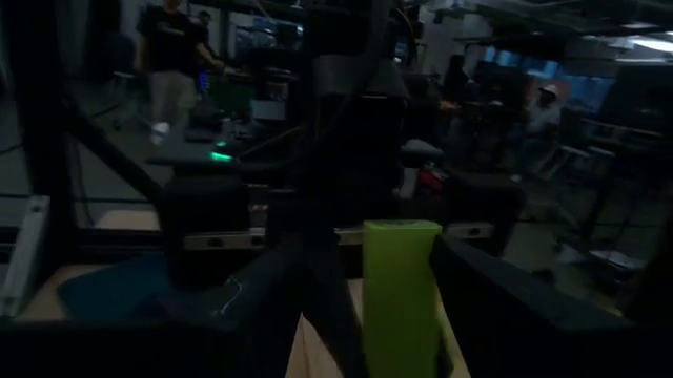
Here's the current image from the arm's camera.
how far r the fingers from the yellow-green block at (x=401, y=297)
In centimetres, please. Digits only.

1.7

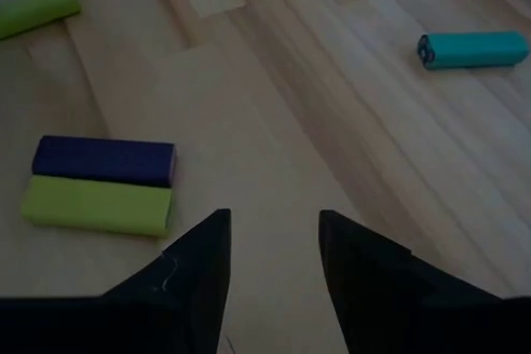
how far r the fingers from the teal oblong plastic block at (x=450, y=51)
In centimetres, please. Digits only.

22.1

